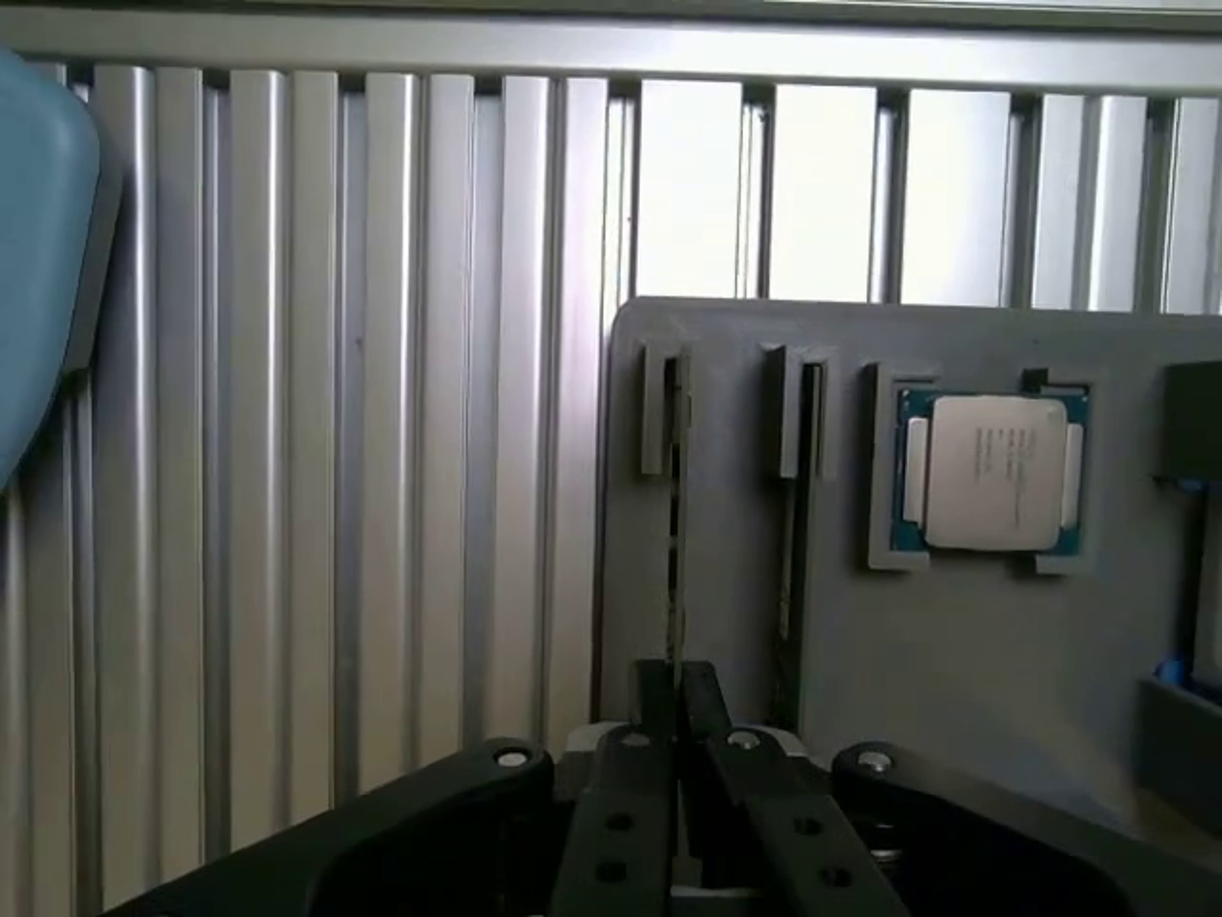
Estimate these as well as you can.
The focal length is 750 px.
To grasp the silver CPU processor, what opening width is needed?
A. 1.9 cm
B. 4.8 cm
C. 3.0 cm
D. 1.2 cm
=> B
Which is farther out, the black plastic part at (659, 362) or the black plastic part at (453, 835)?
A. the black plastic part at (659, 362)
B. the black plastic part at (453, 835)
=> A
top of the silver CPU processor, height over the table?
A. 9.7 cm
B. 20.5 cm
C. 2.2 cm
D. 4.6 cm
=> C
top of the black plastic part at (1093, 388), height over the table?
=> 1.9 cm.
